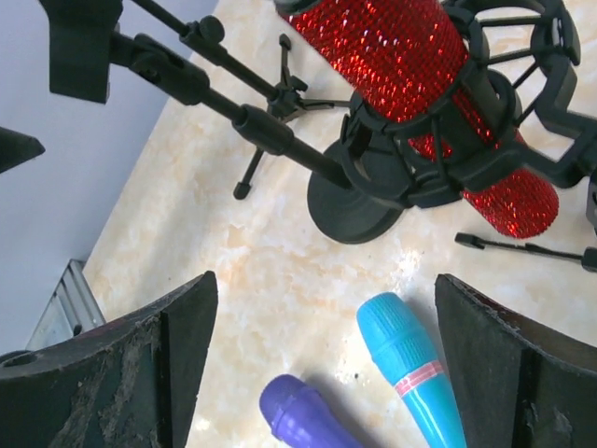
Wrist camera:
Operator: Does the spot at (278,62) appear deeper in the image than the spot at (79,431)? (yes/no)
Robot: Yes
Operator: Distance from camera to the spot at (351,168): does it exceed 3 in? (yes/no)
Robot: Yes
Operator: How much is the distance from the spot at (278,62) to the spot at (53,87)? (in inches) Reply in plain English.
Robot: Straight-line distance, the spot at (278,62) to the spot at (53,87): 13.9 in.
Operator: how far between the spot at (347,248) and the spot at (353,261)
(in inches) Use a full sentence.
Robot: Going straight from the spot at (347,248) to the spot at (353,261) covers 0.6 in.
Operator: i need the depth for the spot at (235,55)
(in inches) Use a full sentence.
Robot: The camera is separated from the spot at (235,55) by 23.5 in.
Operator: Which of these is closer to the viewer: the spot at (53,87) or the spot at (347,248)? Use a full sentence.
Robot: Of the spot at (53,87) and the spot at (347,248), the camera is closer to the spot at (53,87).
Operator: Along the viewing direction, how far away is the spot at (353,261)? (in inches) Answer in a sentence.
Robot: The camera's distance to the spot at (353,261) comes out to 14.5 in.
